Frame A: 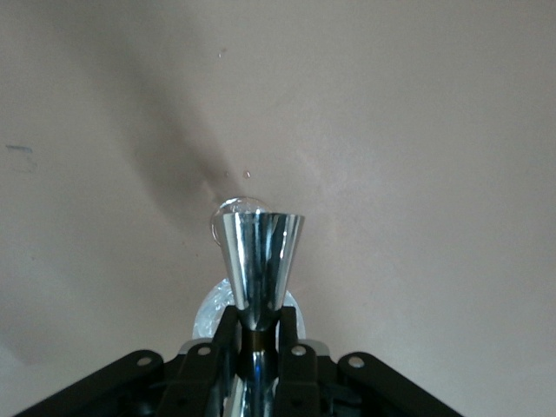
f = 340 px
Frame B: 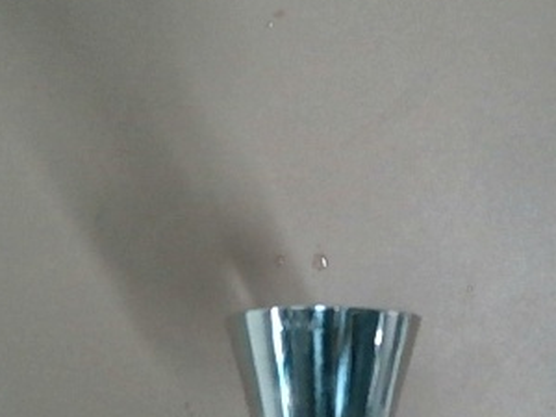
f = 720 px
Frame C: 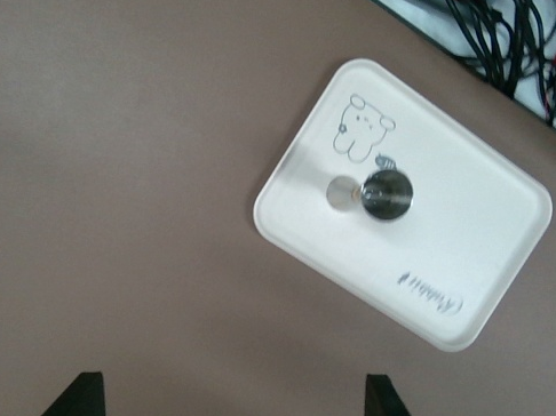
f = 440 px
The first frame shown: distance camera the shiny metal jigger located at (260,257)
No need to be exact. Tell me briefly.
The camera is 6 inches from the shiny metal jigger located at (260,257).

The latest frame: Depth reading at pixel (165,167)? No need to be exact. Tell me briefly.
Close to 18 inches.

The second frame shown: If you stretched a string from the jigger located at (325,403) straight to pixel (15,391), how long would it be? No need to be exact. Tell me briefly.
Roughly 11 inches in a straight line.

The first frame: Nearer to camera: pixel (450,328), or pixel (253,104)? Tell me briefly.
Pixel (253,104), I think.

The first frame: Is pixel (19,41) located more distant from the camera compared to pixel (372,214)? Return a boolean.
false

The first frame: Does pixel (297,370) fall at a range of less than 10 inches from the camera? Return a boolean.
true

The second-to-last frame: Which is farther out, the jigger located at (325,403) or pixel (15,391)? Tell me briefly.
pixel (15,391)

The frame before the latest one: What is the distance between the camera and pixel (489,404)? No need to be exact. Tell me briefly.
Maybe 14 inches.

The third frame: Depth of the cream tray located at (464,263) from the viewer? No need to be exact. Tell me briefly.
Depth: 21 inches.

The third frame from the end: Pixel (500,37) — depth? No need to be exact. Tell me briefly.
Its depth is about 11 inches.

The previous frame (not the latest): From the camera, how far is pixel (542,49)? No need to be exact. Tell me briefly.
Roughly 12 inches from the viewpoint.

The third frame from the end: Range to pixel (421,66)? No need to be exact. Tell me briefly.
Close to 12 inches.

